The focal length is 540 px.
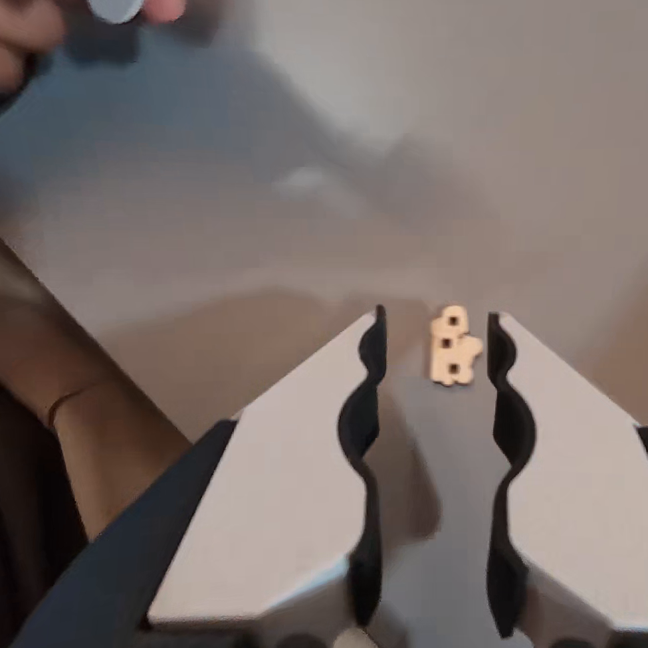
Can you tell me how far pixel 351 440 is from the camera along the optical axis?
0.10 m

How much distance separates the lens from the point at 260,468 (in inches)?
3.40

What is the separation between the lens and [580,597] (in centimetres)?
5.8

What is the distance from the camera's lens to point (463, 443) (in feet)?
0.52

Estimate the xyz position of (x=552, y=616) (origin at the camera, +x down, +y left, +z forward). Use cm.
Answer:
(3.8, -3.0, 6.2)

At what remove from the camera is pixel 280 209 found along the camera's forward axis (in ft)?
0.69

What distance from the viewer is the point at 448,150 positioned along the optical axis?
0.653ft

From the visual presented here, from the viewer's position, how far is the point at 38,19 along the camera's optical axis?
21.5 cm

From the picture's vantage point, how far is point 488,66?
0.21 metres

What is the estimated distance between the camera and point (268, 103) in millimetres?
230

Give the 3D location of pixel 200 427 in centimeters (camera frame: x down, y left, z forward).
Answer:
(3.5, 3.8, 18.8)

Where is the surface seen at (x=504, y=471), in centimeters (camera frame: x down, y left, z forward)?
(4.6, -5.6, 15.3)
